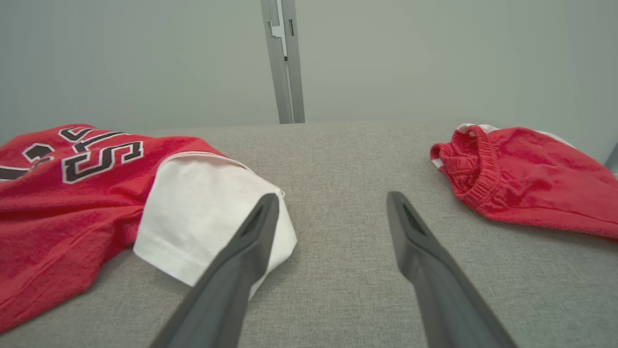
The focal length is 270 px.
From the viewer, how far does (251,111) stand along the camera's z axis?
0.771 m

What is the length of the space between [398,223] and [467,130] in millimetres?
279

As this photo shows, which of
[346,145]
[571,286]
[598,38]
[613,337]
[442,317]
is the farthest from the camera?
[598,38]

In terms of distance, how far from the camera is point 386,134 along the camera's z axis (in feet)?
1.328

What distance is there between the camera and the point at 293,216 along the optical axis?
0.260m

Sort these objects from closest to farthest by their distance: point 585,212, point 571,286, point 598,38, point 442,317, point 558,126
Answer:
1. point 442,317
2. point 571,286
3. point 585,212
4. point 598,38
5. point 558,126

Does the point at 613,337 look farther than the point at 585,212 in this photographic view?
No

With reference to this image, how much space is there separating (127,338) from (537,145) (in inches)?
17.28

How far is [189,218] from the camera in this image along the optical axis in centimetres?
20.3

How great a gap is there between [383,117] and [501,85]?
313 millimetres

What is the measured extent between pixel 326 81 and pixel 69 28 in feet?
2.174

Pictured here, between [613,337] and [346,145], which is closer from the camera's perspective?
[613,337]

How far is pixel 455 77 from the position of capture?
67.9cm

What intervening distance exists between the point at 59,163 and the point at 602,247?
0.475m

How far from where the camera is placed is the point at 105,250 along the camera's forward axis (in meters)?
0.216

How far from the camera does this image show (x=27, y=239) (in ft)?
0.682

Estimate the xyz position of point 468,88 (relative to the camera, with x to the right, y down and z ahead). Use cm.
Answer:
(42.1, -22.7, 69.1)

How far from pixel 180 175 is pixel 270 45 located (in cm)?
55.7

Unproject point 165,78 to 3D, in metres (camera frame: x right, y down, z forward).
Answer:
(-0.383, -0.255, 0.736)

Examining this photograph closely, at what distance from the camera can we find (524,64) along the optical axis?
643 millimetres

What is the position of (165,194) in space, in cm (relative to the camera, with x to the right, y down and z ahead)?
(-10.9, 1.6, 20.8)

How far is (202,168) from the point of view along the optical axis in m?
0.231

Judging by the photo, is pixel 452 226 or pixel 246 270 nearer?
pixel 246 270
